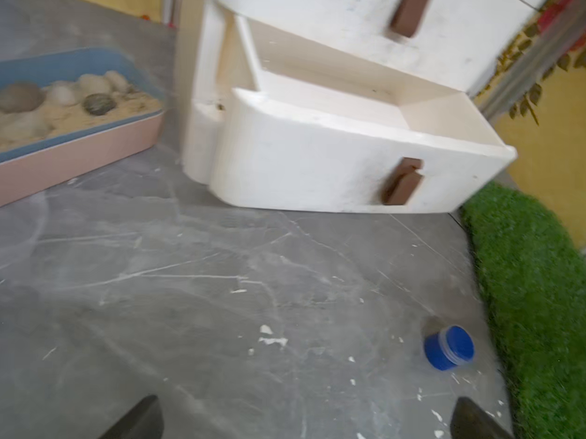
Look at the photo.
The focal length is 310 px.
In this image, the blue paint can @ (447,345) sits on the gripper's right.
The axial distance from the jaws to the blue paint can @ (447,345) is 0.16 m.
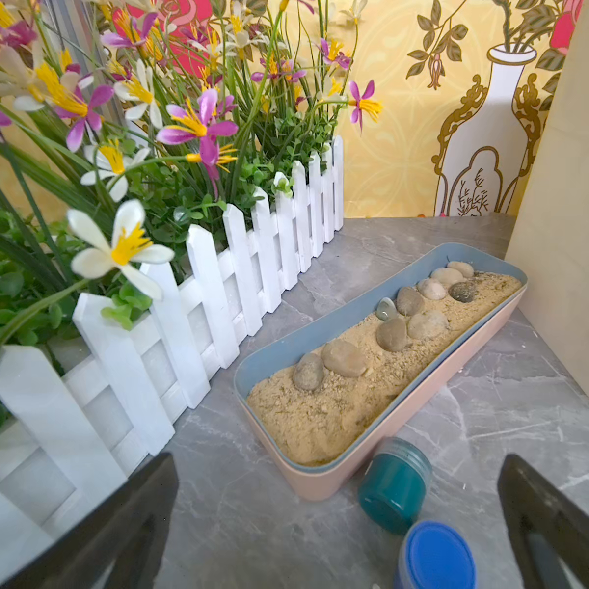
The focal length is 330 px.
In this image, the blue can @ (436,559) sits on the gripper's right.
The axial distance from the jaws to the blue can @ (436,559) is 0.02 m.
